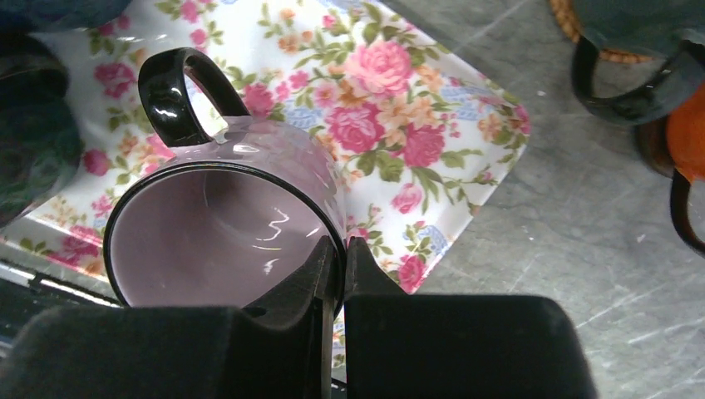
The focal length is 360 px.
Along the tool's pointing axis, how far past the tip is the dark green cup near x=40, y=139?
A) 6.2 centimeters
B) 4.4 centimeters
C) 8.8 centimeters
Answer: B) 4.4 centimeters
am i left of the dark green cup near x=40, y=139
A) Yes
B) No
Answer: B) No
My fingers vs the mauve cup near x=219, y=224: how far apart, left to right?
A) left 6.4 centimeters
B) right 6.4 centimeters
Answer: A) left 6.4 centimeters
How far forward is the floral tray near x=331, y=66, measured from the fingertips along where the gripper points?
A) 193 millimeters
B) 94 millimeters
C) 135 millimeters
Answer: B) 94 millimeters
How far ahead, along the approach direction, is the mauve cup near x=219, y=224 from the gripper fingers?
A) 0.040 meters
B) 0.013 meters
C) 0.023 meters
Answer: C) 0.023 meters
